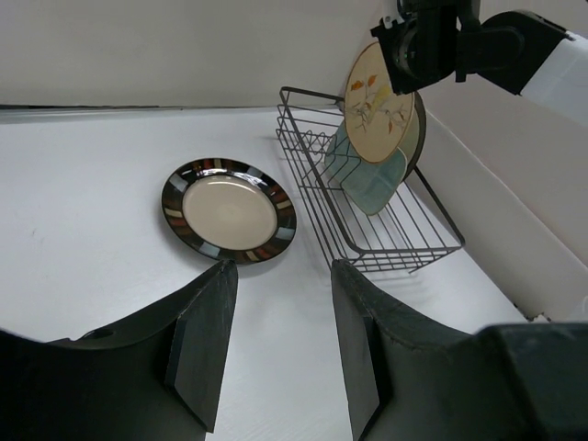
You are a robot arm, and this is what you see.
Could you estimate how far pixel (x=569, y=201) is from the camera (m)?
0.67 meters

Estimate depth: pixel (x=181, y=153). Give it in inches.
25 inches

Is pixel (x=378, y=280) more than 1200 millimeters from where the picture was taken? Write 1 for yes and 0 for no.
0

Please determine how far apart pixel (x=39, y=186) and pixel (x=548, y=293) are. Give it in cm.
93 centimeters

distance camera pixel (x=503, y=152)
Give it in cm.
74 centimeters

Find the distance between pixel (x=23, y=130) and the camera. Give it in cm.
55 centimeters

